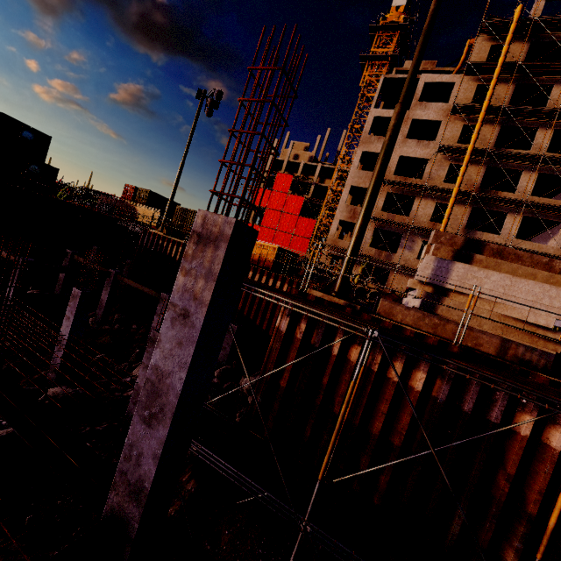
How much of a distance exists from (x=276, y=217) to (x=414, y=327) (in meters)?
53.9

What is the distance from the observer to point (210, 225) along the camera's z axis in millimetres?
3484

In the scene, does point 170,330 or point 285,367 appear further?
point 285,367

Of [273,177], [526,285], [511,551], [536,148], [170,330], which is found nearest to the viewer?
[170,330]

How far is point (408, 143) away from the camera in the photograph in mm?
29562

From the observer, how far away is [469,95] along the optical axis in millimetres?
27719

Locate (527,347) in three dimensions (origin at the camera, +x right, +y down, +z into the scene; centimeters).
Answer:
(594, 162, 676)

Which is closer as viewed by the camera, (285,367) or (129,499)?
(129,499)

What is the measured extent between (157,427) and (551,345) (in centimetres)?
1075

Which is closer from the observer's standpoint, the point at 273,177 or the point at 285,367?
the point at 285,367

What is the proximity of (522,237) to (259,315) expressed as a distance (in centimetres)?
3277

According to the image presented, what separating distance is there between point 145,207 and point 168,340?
130 feet

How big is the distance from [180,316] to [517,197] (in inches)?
1286

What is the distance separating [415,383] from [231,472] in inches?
179

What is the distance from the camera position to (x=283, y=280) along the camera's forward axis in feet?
54.5

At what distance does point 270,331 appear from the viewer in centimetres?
1658

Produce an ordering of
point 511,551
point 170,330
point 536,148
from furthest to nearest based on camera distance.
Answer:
point 536,148, point 511,551, point 170,330

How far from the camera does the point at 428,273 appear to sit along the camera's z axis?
9414 mm

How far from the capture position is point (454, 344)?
6.29 m

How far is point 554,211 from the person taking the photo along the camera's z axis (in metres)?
24.1

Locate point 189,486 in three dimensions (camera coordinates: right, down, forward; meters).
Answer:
(-2.44, 5.56, 7.55)

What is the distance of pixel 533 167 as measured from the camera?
25.0 metres

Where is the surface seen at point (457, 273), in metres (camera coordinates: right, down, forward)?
(5.74, -0.24, 9.11)
